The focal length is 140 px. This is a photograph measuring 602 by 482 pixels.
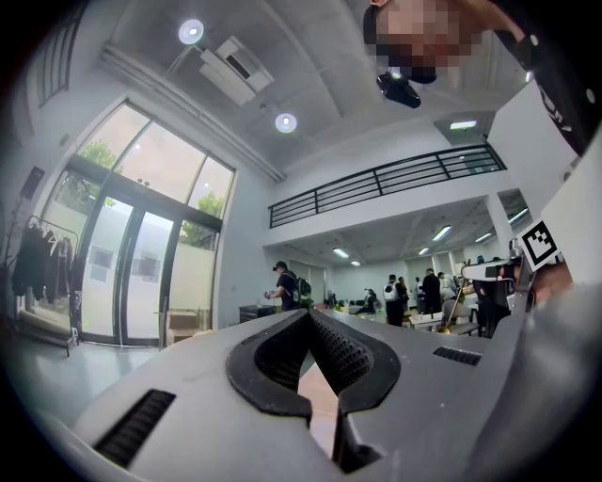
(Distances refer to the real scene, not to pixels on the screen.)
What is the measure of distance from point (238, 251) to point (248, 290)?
931 mm

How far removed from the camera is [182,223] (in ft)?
7.583

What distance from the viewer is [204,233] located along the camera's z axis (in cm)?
271.0

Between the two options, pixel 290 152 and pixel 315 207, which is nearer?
pixel 315 207

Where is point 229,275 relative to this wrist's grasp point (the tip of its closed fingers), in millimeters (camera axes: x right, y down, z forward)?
(-1610, 691, 2652)

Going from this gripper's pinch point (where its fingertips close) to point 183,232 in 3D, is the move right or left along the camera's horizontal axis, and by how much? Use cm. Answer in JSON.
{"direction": "left", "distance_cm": 239.2}

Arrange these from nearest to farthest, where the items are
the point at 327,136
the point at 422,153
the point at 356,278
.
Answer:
the point at 422,153
the point at 327,136
the point at 356,278

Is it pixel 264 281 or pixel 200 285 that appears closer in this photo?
pixel 200 285

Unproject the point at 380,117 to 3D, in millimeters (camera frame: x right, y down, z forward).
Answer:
(2112, -3441, 2950)

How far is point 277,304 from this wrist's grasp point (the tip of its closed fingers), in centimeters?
415.3

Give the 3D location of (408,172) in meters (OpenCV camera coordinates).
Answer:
(2.194, -1.429, 2.450)

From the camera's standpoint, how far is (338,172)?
131.05 inches

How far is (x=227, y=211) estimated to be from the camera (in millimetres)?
3110

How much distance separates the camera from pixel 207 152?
2.872 m

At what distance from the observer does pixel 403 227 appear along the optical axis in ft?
10.728

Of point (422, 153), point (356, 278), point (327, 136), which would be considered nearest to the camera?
point (422, 153)

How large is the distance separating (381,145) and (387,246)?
318.5cm

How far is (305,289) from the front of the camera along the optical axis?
2.260 meters

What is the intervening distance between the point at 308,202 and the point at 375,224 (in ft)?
5.801

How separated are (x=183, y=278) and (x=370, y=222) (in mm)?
3675

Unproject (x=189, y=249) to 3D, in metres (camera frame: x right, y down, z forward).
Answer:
(-2.278, 0.173, 2.366)

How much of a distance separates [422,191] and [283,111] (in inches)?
160.30

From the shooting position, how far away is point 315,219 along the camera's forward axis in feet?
10.229

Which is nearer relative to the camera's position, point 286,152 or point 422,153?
point 422,153

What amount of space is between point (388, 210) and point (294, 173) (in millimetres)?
3002

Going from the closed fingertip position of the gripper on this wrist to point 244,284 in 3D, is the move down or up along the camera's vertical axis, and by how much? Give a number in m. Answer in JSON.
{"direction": "down", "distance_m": 0.963}

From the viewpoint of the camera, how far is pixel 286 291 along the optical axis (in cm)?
218.9
